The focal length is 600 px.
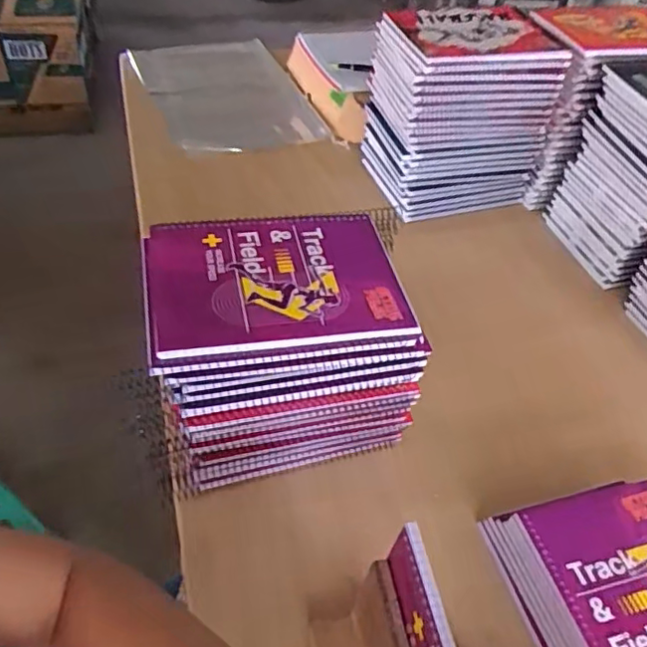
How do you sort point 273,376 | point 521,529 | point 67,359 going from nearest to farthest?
point 273,376 → point 521,529 → point 67,359

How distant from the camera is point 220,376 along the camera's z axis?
456 mm

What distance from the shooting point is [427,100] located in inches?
30.79

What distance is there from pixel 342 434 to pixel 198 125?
2.551ft

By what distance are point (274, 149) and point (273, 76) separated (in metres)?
0.24

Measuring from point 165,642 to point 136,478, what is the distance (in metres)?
1.41

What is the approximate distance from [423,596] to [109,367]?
186.9 centimetres

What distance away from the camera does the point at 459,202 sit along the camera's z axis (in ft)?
3.08

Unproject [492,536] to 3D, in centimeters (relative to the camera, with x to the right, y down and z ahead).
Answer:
(15.2, 19.2, 54.3)

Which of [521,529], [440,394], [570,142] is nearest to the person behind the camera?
[521,529]

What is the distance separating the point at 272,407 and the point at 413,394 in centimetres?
13.1

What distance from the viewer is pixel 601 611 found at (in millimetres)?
478

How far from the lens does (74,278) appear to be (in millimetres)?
2272

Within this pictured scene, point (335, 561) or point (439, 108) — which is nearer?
point (335, 561)

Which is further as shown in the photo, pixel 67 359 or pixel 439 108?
pixel 67 359

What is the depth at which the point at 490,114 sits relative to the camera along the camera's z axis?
83.2 cm

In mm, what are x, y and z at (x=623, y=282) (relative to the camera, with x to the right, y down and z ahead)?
(410, -56, 823)

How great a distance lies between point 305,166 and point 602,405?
65.1 cm

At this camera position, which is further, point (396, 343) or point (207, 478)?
point (207, 478)

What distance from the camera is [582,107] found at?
0.85 meters

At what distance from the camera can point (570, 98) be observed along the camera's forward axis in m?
0.85

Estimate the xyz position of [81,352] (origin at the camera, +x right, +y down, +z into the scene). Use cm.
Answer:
(-82.7, 10.0, 205.4)

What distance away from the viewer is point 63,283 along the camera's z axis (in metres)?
2.24
